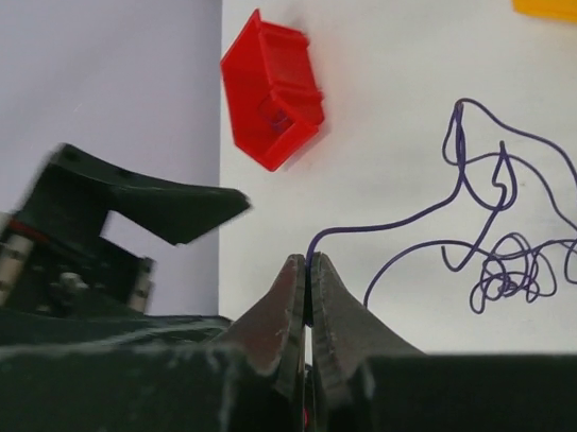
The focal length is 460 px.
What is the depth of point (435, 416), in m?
0.030
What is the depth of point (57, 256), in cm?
26.9
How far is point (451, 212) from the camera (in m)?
0.440
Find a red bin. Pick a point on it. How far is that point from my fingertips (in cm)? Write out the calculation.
Where the fingertips would meet: at (310, 259), depth: about 14.9 cm
Red bin: at (274, 97), depth: about 55.0 cm
Forward = object depth - fingertip depth = 55.0 - 14.9 = 40.1 cm
Right of the fingertips: about -4.6 cm
Down from the fingertips: about -14.7 cm
Total distance = sqrt(forward^2 + right^2 + down^2) = sqrt(40.1^2 + (-4.6)^2 + (-14.7)^2) = 43.0 cm
